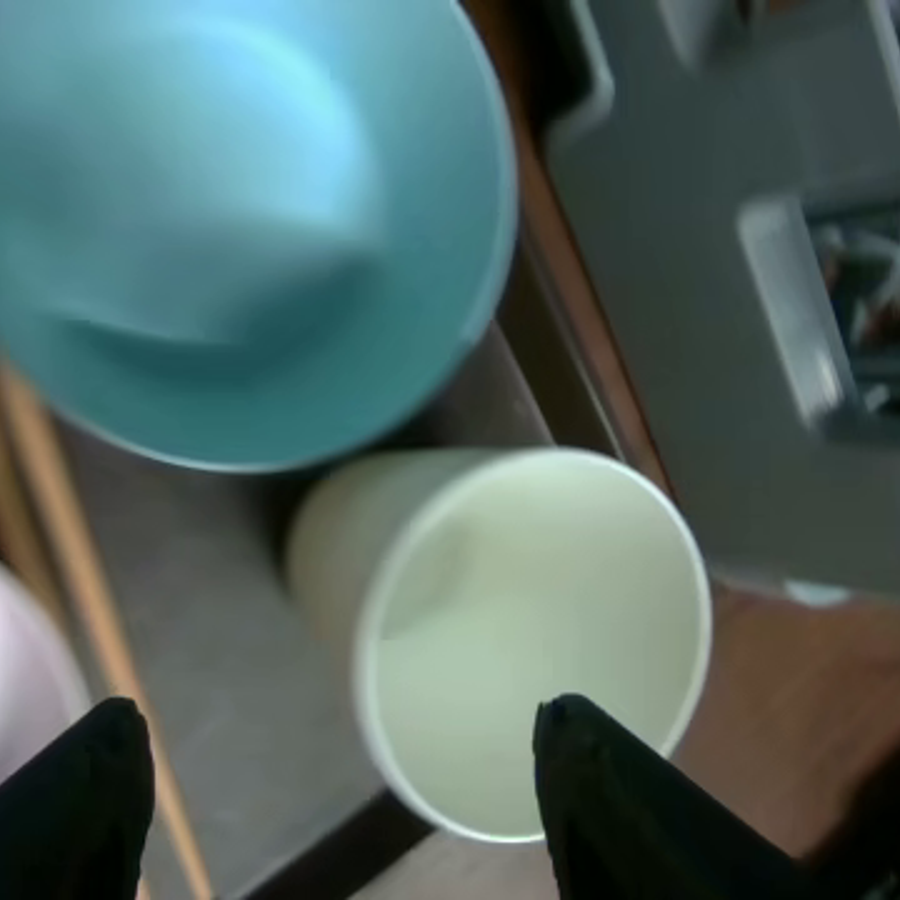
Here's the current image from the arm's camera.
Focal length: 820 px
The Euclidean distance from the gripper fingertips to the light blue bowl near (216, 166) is 15 cm.
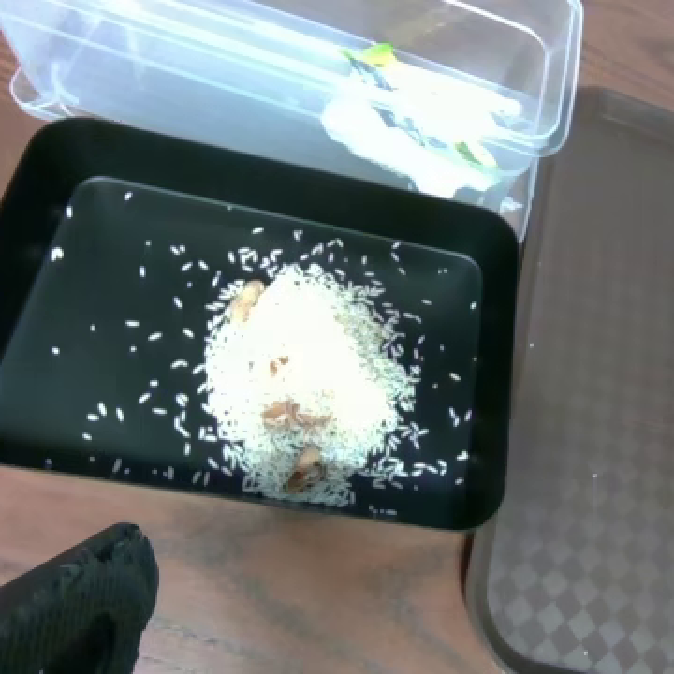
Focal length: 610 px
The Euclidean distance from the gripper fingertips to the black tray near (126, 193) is 34 cm.
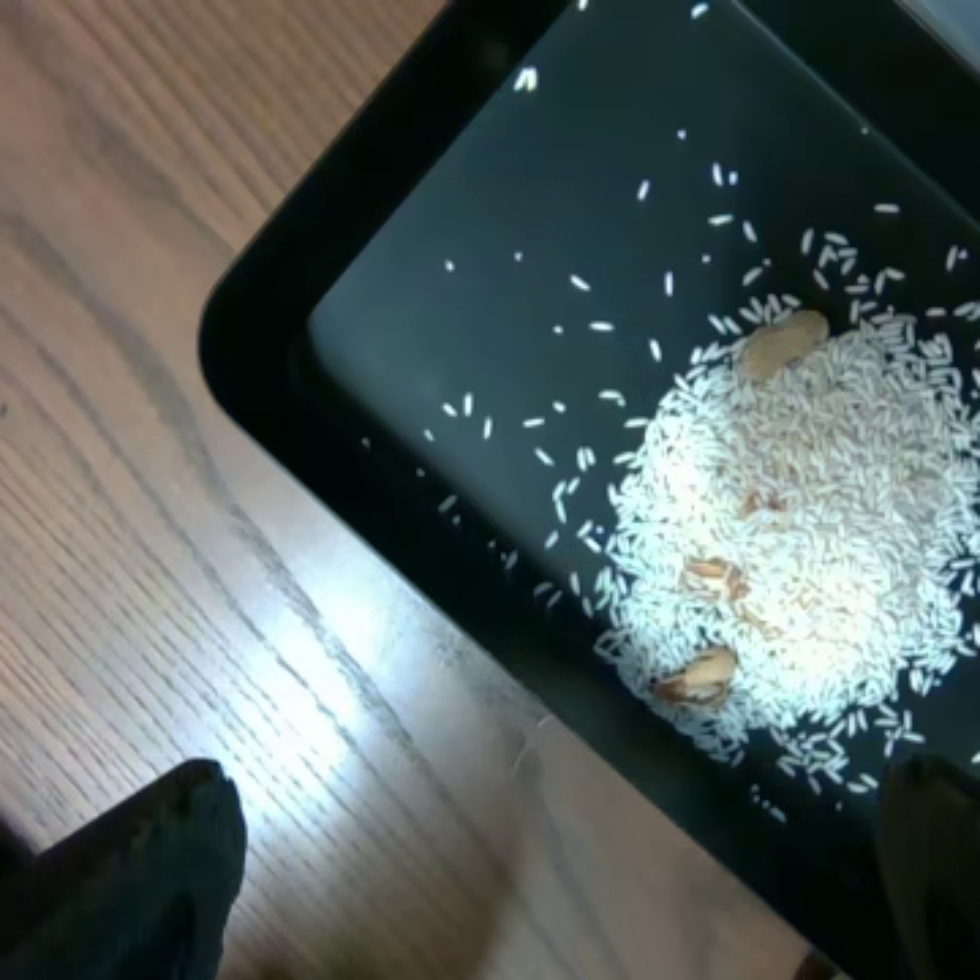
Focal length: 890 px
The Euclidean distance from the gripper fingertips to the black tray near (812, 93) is 22 cm.
